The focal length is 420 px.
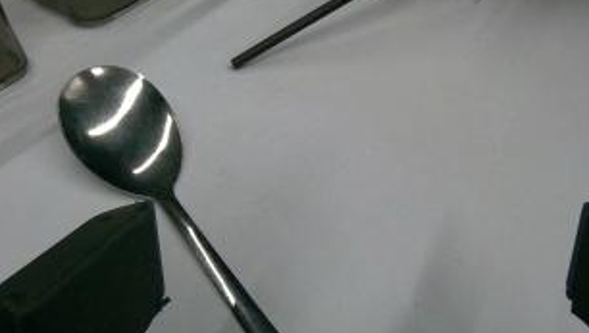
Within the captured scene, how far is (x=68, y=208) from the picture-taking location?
14.2cm

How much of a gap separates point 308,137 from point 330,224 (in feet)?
0.136

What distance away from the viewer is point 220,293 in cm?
12.7

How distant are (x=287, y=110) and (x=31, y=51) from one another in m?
0.112

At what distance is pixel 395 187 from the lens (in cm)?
15.9

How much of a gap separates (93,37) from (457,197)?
174mm

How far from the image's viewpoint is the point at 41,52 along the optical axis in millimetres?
189

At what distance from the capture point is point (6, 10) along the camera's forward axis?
8.08 inches

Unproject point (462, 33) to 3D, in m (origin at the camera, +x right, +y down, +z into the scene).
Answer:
(0.096, -0.075, 0.234)

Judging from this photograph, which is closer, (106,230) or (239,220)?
(106,230)

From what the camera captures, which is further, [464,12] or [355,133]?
[464,12]

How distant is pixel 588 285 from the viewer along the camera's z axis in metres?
0.069

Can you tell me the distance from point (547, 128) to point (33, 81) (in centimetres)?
22.5

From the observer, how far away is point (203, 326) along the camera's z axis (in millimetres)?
120

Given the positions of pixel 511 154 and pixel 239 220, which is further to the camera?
pixel 511 154

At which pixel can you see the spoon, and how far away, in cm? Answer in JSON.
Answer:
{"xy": [124, 133], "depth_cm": 14.8}

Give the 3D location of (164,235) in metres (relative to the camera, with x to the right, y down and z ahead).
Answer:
(-0.042, 0.023, 0.138)

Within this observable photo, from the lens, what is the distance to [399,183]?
0.527 feet
